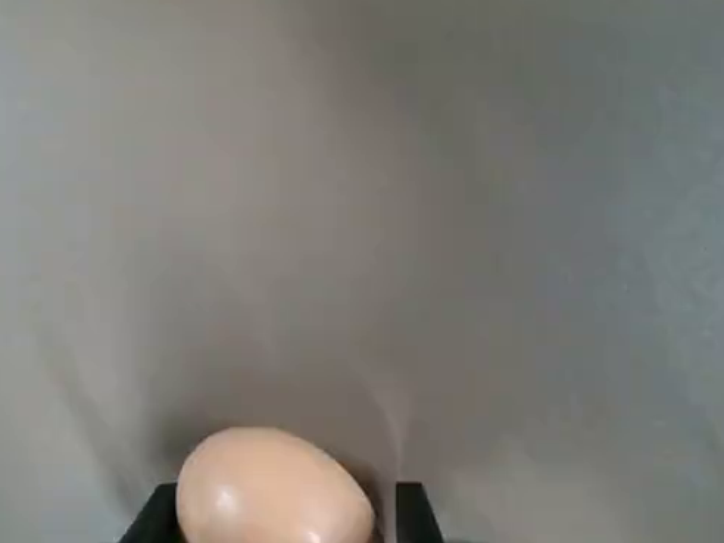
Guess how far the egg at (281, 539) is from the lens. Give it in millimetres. 128 millimetres
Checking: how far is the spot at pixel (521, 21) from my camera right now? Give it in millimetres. 178 millimetres
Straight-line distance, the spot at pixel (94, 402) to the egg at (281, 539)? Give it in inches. 2.8 inches
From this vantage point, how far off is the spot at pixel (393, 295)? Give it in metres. 0.166 metres
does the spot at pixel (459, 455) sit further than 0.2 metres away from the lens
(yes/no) no
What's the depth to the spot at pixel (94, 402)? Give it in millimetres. 159 millimetres
